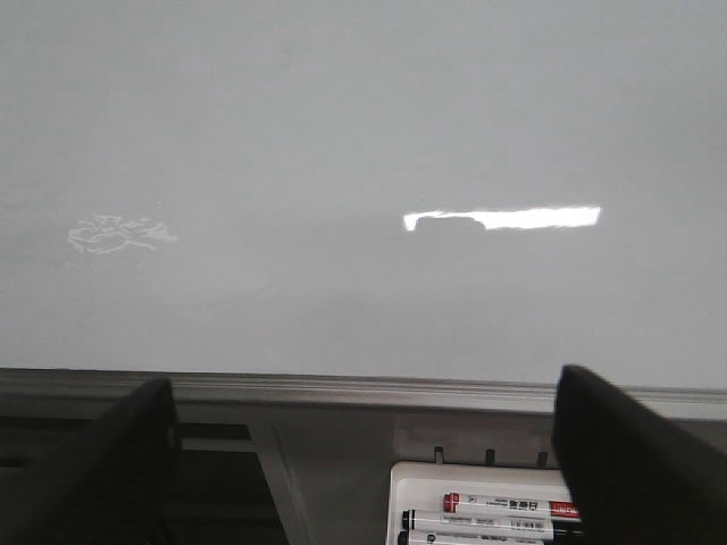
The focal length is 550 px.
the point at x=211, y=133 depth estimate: 348 mm
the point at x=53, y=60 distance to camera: 358 mm
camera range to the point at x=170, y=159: 354 mm
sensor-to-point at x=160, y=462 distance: 105 mm
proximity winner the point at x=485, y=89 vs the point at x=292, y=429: The point at x=485, y=89
